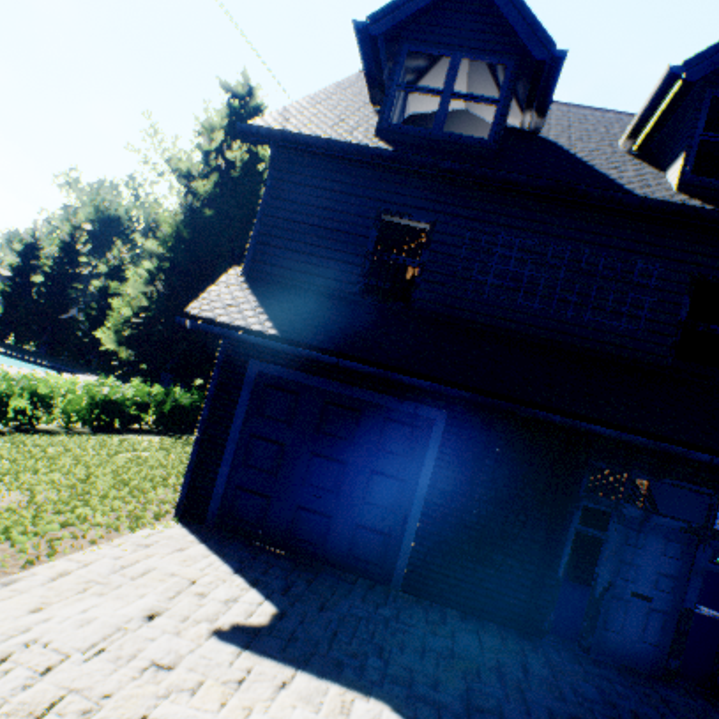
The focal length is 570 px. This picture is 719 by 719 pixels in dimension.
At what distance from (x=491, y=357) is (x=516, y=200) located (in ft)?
9.03

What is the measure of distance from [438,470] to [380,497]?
106cm

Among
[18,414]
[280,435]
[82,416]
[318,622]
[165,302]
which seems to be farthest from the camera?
[165,302]

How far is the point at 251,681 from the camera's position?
5144mm

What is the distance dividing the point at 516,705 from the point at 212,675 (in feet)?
11.2

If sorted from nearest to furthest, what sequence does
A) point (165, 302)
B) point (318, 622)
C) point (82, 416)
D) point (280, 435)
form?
point (318, 622) → point (280, 435) → point (82, 416) → point (165, 302)

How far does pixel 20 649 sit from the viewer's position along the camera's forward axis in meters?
4.62

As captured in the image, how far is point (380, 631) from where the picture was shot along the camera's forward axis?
7.16 meters

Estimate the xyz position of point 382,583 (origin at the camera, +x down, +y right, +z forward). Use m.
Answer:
(3.69, 0.37, 9.11)

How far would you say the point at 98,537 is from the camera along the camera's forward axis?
25.5 ft

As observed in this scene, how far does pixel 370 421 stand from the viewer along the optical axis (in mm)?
9442

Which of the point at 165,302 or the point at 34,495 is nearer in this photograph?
the point at 34,495

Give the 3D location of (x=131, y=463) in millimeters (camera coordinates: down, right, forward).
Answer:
(2561, -5561, 13484)

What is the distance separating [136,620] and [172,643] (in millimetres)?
530

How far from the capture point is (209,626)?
5985 millimetres

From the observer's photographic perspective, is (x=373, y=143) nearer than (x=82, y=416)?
Yes

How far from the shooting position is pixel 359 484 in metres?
9.34

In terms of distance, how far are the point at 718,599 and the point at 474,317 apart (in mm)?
13363

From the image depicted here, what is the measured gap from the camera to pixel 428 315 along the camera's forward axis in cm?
945

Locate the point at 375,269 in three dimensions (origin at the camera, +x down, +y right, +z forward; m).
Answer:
(-3.06, 0.52, 19.67)

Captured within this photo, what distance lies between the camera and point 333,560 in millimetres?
9264

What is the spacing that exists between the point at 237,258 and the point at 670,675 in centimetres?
3593

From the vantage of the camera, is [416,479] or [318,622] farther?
[416,479]
